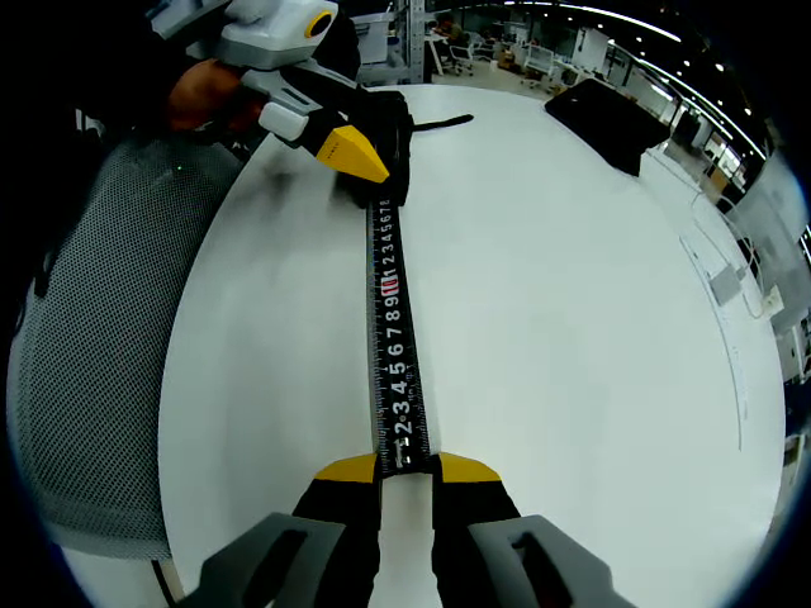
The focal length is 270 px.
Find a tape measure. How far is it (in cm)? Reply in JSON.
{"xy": [403, 450], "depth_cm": 10.7}
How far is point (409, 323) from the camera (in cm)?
13.6
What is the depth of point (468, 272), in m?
0.17
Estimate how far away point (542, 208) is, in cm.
20.1
